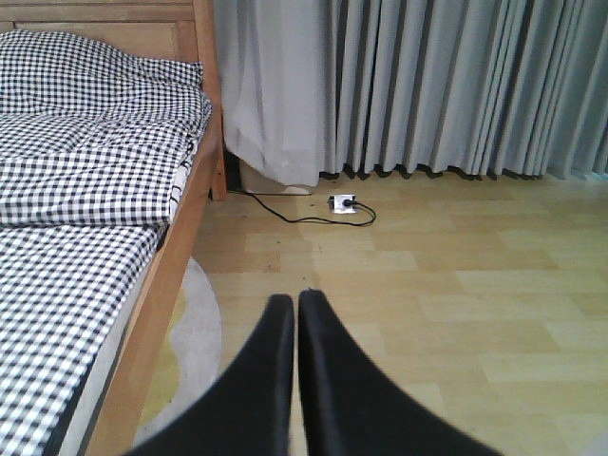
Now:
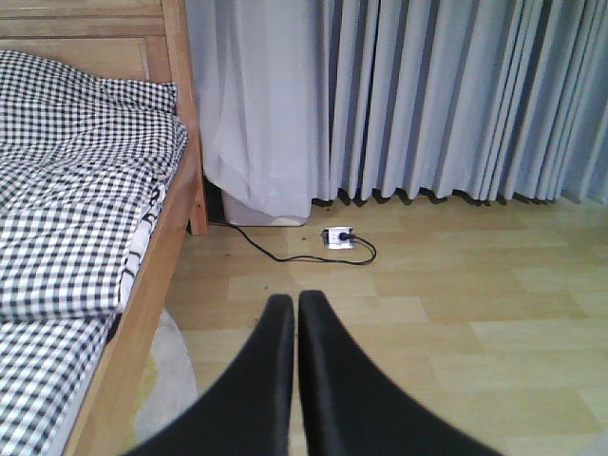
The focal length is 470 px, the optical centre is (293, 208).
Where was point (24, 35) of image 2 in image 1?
[74, 19]
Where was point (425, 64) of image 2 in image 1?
[422, 50]
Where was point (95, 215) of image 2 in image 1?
[147, 154]
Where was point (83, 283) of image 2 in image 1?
[142, 199]
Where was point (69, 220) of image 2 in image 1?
[128, 157]
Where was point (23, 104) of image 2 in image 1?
[76, 76]
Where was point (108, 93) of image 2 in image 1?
[145, 70]
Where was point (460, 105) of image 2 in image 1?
[453, 88]
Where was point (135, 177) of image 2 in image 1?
[174, 131]
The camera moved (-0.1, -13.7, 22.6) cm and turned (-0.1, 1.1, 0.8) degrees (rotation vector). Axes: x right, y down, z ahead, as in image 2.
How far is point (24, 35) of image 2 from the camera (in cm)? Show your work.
Same point in image 1: (74, 19)
Lens distortion: small
With the camera's turn undone = (74, 19) rotated by (0.1, -1.1, -0.8) degrees = (60, 19)
Disparity in x = 60 − 24 = 36 px
Pixels from centre = 60 − 293 = -233 px
Depth = (focal length × move right − pixels from centre × move ahead) ÷ disparity = (470 × (-0.1) − (-233) × 22.6) ÷ 36 = (-47 − (-5265.8)) ÷ 36 = 5218.8 ÷ 36 = 145.0 cm
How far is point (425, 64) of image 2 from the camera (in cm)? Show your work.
Same point in image 1: (422, 50)
Lens distortion: small
With the camera's turn undone = (422, 50) rotated by (0.1, -1.1, -0.8) degrees = (410, 48)
Disparity in y = 48 − 64 = -16 px
Pixels from centre = 48 − 208 = -160 px
Depth = (focal length × move down − pixels from centre × move ahead) ÷ disparity = (470 × (-13.7) − (-160) × 22.6) ÷ (-16) = (-6439 − (-3616)) ÷ (-16) = -2823 ÷ (-16) = 176.4 cm
